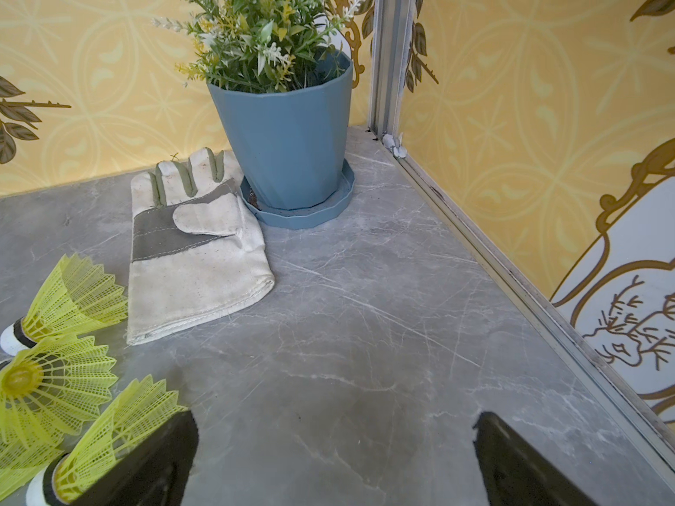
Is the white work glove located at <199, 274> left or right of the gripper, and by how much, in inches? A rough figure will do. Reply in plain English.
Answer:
The lateral offset of the white work glove located at <199, 274> from the gripper fingertips is 5 inches to the left.
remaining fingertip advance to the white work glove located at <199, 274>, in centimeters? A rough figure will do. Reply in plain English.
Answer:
The white work glove located at <199, 274> lies ahead of the gripper tips, along the gripper axis, by 18 centimeters.
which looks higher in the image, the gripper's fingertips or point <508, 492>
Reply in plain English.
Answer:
The gripper's fingertips are higher in the image.
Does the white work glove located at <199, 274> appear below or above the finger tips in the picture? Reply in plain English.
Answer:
The white work glove located at <199, 274> appears above the finger tips in the picture.
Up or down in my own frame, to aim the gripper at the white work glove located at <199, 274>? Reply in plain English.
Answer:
In gripper coordinates, pointing straight at the white work glove located at <199, 274> requires the gripper to move down.
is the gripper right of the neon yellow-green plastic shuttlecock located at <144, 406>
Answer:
Yep.
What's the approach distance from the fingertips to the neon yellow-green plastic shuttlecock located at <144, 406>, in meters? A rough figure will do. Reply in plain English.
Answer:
Only counting the approach direction, the neon yellow-green plastic shuttlecock located at <144, 406> is forward of the fingertip plane by 0.06 meters.
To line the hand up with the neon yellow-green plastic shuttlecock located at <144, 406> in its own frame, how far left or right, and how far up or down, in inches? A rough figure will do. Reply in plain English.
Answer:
To center the neon yellow-green plastic shuttlecock located at <144, 406> on the tool axis, the gripper moves 5 inches to the left and 3 inches down.
